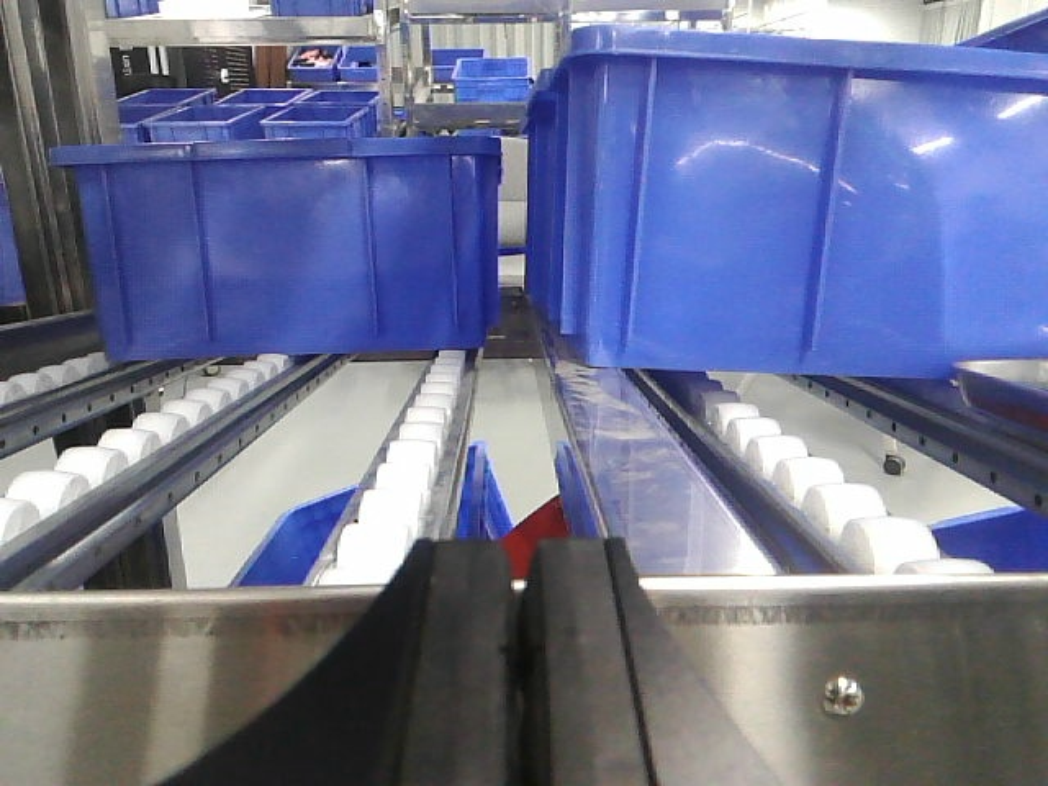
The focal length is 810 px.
length estimate for the blue bin at (300, 246)	12.6 in
